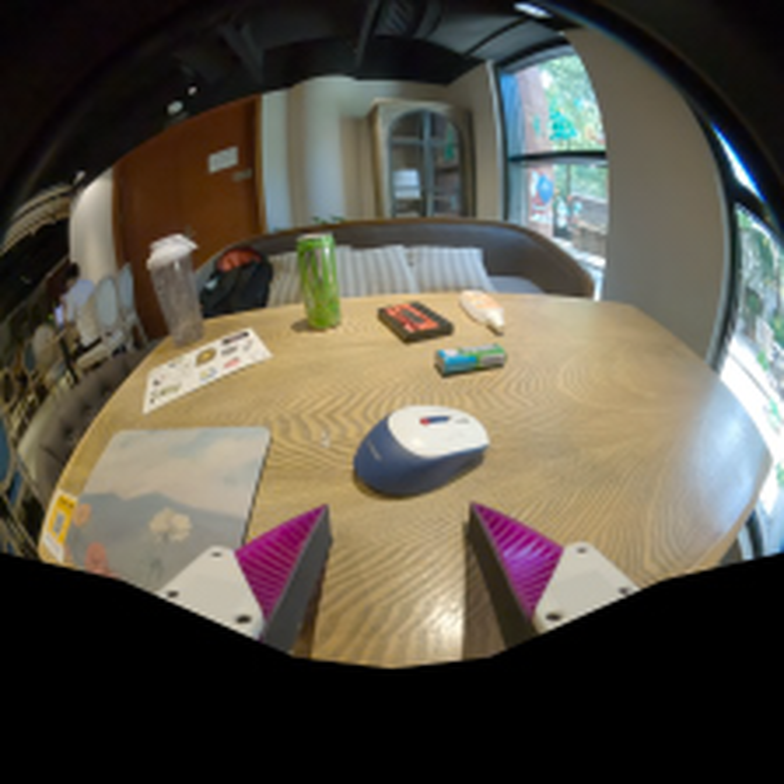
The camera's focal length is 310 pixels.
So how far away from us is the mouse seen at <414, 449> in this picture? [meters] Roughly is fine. About 0.22 meters.
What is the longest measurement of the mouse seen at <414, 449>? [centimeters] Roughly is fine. About 10 centimeters.
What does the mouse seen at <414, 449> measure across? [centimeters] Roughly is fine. About 7 centimeters.
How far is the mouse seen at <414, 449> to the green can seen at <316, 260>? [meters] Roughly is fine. About 0.33 meters.
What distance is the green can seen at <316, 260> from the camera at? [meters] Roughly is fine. About 0.41 meters.
